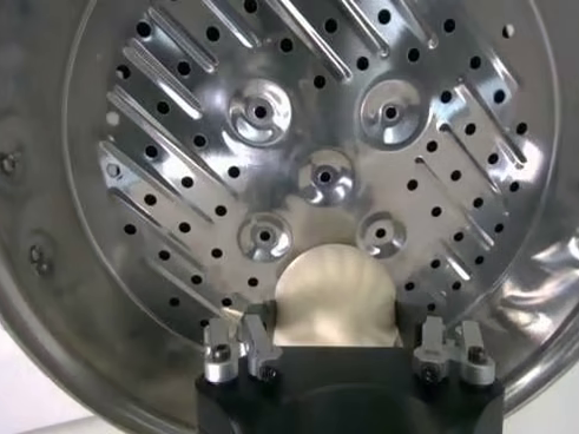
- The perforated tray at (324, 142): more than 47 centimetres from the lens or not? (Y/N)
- N
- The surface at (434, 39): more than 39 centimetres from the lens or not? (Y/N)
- N
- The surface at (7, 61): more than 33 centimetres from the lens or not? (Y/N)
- N
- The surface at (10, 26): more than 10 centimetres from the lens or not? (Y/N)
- Y
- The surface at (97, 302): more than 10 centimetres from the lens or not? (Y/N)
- Y
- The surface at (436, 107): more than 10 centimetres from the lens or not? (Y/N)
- Y
